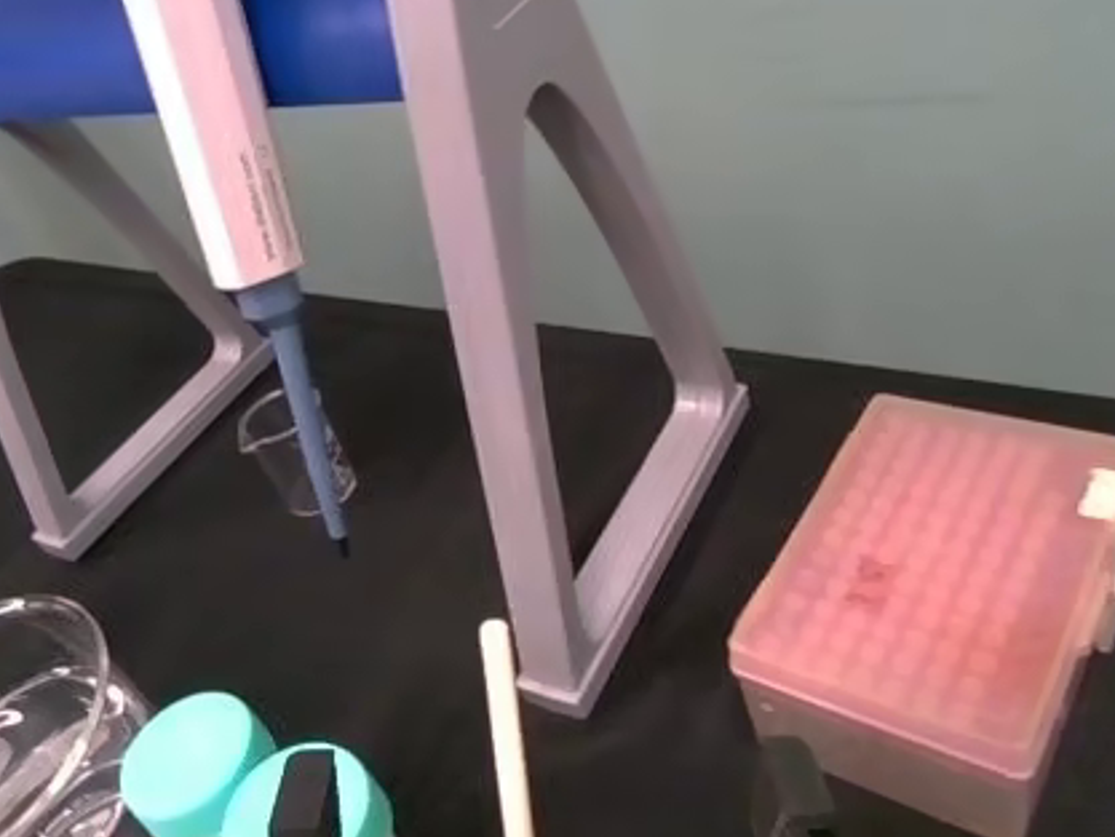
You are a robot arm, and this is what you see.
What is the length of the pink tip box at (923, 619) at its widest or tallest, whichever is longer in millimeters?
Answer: close to 124 millimeters
